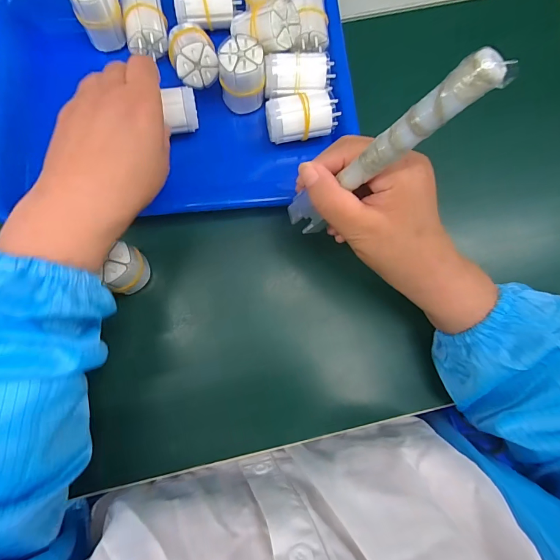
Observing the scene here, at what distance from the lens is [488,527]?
18.8cm

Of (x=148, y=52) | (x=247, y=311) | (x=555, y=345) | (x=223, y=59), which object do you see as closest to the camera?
(x=555, y=345)

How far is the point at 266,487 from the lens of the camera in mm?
256

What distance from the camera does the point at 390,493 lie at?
211 mm

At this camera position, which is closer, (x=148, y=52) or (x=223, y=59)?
(x=223, y=59)

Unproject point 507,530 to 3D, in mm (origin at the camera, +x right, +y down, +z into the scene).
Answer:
(109, 121, 187)

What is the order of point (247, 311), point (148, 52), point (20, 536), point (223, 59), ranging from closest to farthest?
1. point (20, 536)
2. point (223, 59)
3. point (148, 52)
4. point (247, 311)

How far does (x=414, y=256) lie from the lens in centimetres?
23.7

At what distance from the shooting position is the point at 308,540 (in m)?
0.20

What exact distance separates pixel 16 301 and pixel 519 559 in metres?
0.27

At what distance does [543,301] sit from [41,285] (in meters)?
0.33

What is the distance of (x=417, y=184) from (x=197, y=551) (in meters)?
0.24

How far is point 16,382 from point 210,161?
0.24 m

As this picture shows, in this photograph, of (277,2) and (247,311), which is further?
(247,311)

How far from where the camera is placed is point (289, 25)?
319 mm

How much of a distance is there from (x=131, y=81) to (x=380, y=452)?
0.30 m

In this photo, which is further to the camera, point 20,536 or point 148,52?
point 148,52

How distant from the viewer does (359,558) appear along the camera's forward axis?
0.625 ft

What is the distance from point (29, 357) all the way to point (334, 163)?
0.21m

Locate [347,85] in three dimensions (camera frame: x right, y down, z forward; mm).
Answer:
(63, -185, 342)

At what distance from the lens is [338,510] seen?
216mm

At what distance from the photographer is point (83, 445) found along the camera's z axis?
0.812 feet

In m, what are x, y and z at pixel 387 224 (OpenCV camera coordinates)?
(0.066, -0.035, 0.229)
